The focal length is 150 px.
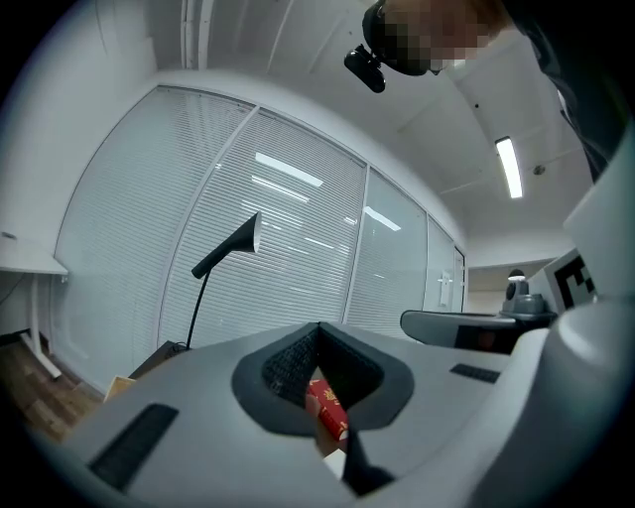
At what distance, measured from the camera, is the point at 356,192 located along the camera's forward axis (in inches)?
45.06

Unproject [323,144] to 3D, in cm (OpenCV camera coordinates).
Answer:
(5.8, -87.7, 106.9)

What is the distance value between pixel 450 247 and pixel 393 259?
169.9cm

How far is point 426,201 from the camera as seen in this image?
1.696 meters

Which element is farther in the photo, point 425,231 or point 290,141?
point 425,231

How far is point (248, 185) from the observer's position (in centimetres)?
79.4

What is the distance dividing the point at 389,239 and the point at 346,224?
47.2 cm

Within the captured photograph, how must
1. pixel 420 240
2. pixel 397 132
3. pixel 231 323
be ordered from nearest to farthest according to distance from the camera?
pixel 231 323 < pixel 420 240 < pixel 397 132

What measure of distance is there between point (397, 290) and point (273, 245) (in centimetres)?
111.0

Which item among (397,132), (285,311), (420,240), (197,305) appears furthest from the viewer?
(397,132)

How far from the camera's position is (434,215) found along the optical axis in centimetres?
175.0

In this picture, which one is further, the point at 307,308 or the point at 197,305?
the point at 307,308

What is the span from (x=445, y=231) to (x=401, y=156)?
1.335 meters

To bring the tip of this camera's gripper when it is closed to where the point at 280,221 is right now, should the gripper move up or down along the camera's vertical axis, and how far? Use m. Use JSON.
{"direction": "up", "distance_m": 0.230}

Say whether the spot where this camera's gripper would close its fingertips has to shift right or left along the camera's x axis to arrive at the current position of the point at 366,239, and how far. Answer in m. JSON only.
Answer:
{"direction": "right", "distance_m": 0.375}

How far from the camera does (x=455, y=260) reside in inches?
80.25

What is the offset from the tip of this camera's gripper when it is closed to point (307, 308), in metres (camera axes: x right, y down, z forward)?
(-0.066, 0.282, 0.752)

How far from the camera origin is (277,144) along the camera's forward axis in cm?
89.8

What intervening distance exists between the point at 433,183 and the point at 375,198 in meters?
1.645

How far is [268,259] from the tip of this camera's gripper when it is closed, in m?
0.744

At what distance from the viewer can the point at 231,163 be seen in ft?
2.488

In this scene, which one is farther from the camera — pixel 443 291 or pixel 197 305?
pixel 443 291

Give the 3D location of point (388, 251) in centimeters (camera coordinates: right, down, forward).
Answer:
(61.7, -0.3, 122.1)

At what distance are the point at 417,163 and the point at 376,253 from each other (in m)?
1.757

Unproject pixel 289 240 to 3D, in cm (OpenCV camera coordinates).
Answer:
(-16.1, -6.6, 86.5)

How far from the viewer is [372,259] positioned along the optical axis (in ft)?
3.687

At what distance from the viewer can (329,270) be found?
956mm
